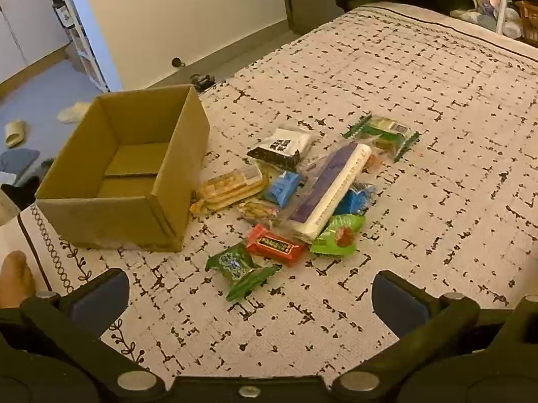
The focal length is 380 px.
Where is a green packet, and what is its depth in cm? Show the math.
Pixel: (242, 275)
Endpoints: (229, 248), (256, 286)
Size in pixels = √((256 − 229)² + (286 − 248)²) = 47 px
Actual size ≈ 4.5 cm
Depth = focal length × actual size ÷ size in pixels = 380 × 4.5 ÷ 47 = 36.4 cm
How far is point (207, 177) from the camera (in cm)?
49.0
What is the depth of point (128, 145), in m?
0.562
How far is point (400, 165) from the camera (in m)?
0.424
